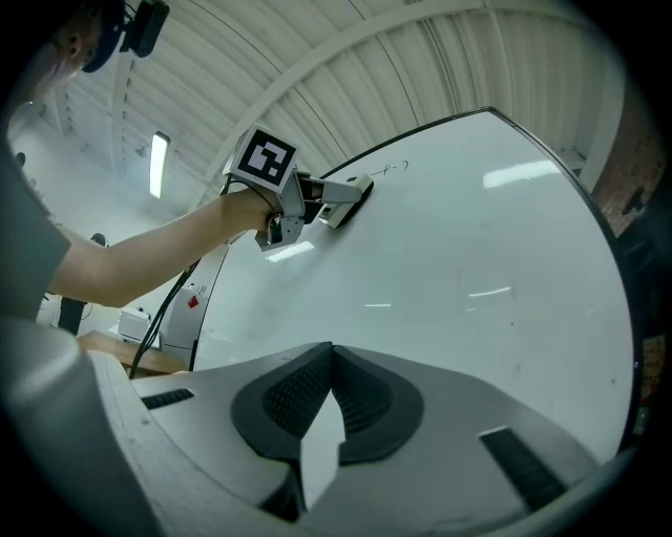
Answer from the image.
Depth check: is pixel 319,299 in front of pixel 196,312 from the camera's point of view? (Y/N)
=> Y
How far away from the viewer does pixel 205,207 sit? Answer in a sentence.
=> I'd estimate 6.5 in.
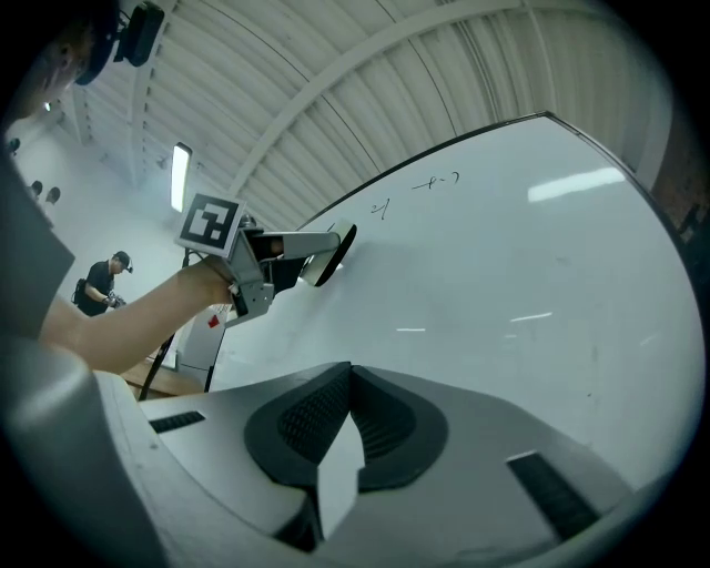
Depth check: is pixel 239,161 in front of pixel 385,230 from the camera's point of view? (Y/N)
=> N
How far away from the viewer does pixel 203,250 sit? Answer in a sentence.
=> I'd estimate 5.1 in.
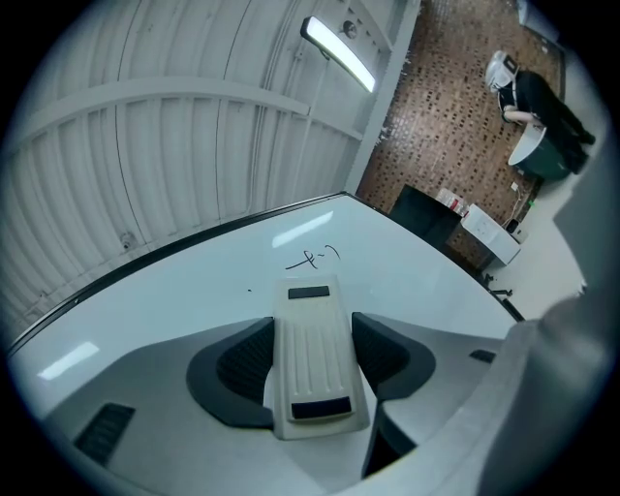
Depth check: is pixel 217,148 in front of pixel 306,301 from the camera's point of view? (Y/N)
=> N
How far away from the viewer does pixel 316,115 sit? Answer in a sentence.
=> I'd estimate 43.1 in.
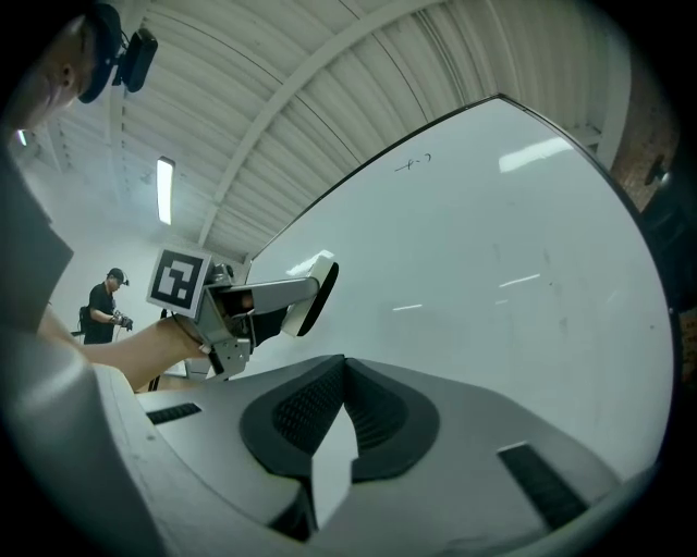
Depth check: is pixel 359,409 in front of pixel 357,162 from the camera's point of view? (Y/N)
=> Y
How far away from the viewer does pixel 378,162 sit? Answer in a sentence.
=> I'd estimate 11.8 in.
